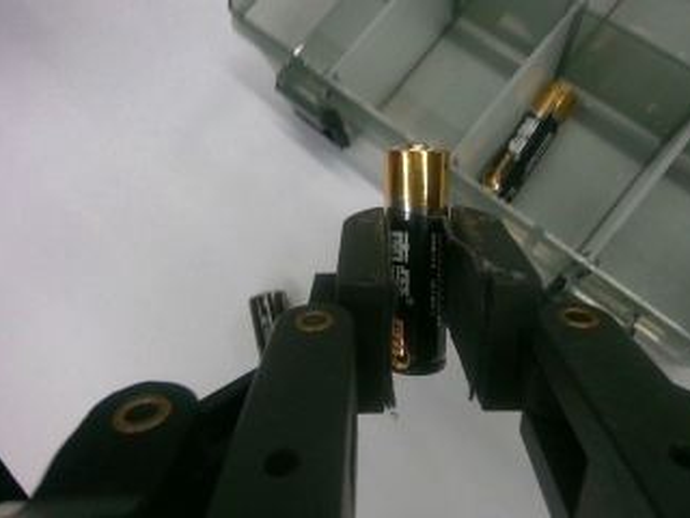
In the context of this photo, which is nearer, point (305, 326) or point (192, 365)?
point (305, 326)

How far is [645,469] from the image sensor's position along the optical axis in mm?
45

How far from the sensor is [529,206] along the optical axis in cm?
16.7

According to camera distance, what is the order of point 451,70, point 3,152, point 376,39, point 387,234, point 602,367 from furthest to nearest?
point 3,152 > point 451,70 > point 376,39 > point 387,234 > point 602,367

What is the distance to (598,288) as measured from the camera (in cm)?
12.5

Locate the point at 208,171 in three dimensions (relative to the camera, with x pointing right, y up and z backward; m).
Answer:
(-0.056, 0.036, -0.200)

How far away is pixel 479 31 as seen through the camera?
0.180 meters

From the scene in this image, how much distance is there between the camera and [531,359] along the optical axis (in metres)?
0.074

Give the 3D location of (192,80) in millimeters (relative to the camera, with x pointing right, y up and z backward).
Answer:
(-66, 78, -210)

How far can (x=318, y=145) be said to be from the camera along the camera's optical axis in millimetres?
190

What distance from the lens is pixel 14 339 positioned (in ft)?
0.685

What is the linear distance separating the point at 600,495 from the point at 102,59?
252mm

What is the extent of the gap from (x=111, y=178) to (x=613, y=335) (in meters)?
0.207

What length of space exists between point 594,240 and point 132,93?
201mm

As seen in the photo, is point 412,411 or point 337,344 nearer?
point 337,344

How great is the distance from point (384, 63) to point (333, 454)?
0.148 metres

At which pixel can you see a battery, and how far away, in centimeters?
[419, 253], 9.3 centimeters

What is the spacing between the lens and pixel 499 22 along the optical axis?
0.170 meters
